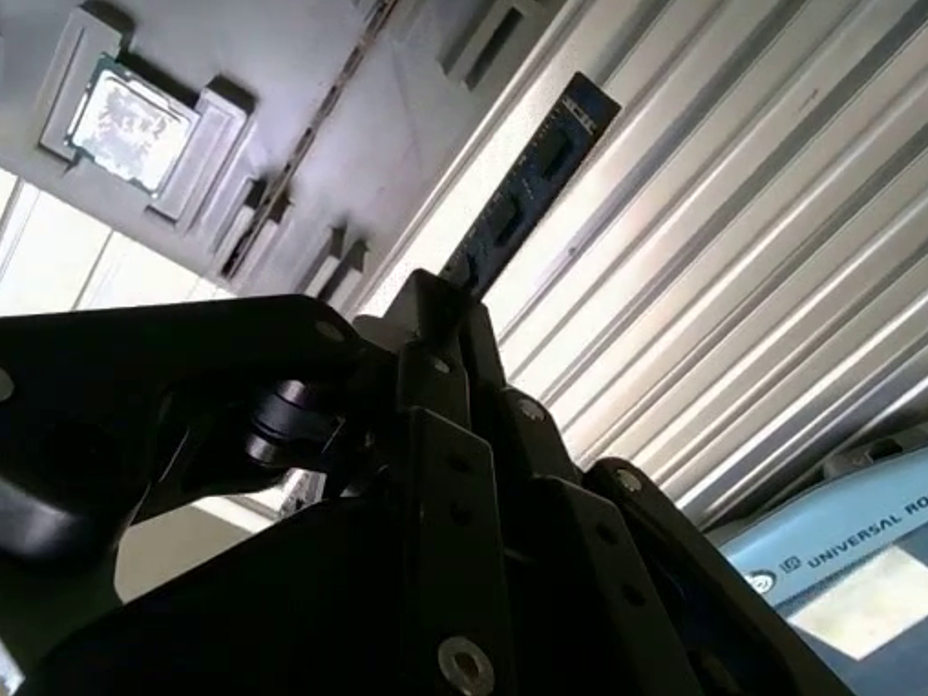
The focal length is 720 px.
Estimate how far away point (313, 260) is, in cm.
29.4
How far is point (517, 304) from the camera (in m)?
0.313
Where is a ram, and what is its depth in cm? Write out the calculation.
Location: (532, 187)
Opposite edges: (463, 287), (598, 90)
Span in pixels = sqrt((598 - 463)**2 + (287 - 90)**2) = 239 px
True span ~ 4.6 cm
Depth = focal length * true span / span in pixels = 720 * 4.6 / 239 = 13.9 cm
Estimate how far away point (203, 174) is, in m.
0.269
